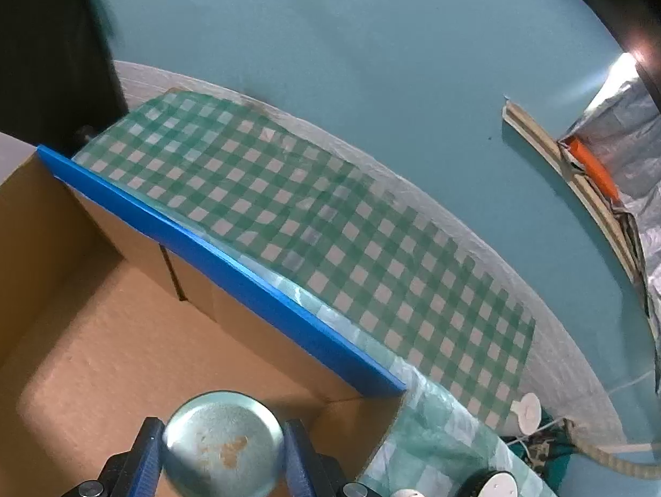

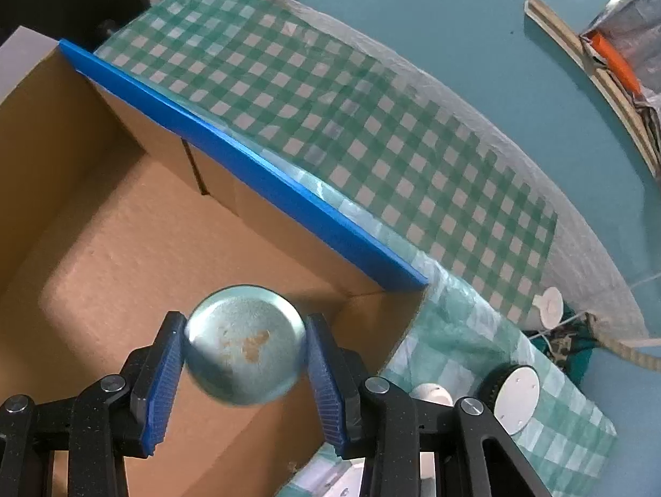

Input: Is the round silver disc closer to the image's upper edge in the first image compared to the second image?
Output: no
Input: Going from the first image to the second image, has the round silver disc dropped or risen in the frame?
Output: risen
